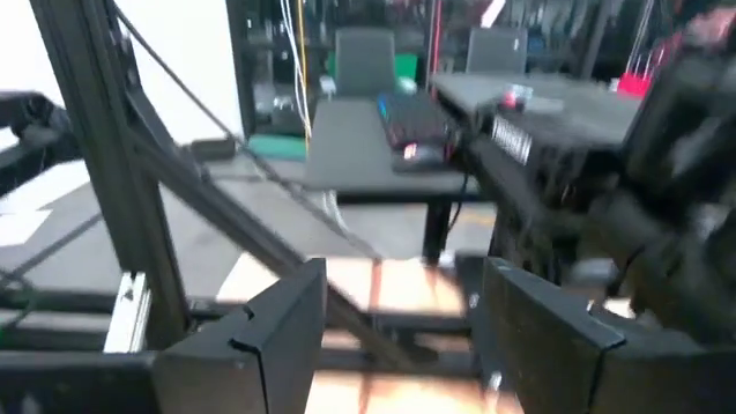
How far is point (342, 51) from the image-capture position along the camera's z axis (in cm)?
229.5

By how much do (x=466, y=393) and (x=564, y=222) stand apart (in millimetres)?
182

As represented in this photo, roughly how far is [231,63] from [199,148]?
746 millimetres

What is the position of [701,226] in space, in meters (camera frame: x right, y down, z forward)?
(0.176, 0.010, 0.193)

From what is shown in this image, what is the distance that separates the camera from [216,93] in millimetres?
2901

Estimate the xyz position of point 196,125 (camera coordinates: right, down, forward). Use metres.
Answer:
(-1.331, -0.634, 2.916)

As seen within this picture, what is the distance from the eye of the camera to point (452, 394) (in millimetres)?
342

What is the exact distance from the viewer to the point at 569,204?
0.28m

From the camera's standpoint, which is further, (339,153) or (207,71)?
(207,71)

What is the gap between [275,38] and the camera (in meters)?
3.13

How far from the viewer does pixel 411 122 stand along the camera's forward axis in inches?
31.03

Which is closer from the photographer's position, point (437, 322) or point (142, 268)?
point (142, 268)

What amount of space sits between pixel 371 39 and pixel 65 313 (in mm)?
2257

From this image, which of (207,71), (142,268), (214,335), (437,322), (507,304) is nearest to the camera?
(214,335)

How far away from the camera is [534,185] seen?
31.6cm

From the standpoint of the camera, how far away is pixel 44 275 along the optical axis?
1668 millimetres

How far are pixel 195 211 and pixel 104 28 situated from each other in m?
0.13
